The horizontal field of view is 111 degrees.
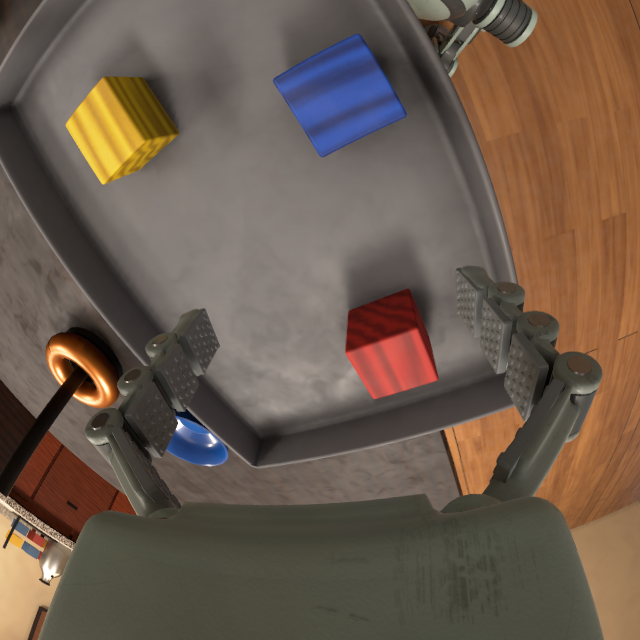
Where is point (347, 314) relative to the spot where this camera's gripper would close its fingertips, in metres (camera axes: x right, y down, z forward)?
(0.019, 0.000, 0.129)

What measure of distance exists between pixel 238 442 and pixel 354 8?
1.373 ft

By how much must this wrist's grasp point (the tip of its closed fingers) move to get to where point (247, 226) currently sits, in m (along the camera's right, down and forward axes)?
(-0.060, -0.066, 0.093)

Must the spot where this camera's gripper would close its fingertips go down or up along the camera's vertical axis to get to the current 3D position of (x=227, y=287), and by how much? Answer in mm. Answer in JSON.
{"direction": "up", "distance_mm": 23}

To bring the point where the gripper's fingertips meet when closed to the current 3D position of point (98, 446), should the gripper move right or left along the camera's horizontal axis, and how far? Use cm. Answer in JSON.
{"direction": "left", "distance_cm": 7.5}

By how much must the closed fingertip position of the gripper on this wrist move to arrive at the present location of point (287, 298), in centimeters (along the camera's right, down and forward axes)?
(-3.2, -1.3, 12.7)

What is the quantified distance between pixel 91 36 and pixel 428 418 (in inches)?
18.19

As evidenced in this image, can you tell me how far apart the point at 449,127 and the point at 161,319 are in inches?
11.81

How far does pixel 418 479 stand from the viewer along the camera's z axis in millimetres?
439

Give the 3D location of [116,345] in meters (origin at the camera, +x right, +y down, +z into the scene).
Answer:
(-0.246, 0.031, 0.348)

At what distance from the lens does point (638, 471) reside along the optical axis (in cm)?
179.4

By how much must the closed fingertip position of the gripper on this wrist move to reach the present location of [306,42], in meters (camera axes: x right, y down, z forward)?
(-0.013, -0.174, 0.011)

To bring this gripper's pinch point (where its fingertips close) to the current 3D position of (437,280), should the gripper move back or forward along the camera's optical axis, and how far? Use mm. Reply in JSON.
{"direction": "forward", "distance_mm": 101}

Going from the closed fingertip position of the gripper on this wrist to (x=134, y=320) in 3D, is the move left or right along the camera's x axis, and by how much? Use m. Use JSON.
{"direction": "left", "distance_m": 0.184}

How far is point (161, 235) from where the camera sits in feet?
0.831

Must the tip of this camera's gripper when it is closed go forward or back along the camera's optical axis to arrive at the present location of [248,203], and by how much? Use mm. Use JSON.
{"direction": "forward", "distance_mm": 82}

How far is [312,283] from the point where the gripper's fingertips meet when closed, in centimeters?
11.9

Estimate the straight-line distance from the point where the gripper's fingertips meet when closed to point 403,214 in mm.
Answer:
117

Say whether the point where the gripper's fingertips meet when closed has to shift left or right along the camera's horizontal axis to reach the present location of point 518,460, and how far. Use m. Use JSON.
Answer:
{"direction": "right", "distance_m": 0.036}

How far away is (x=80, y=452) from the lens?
582mm
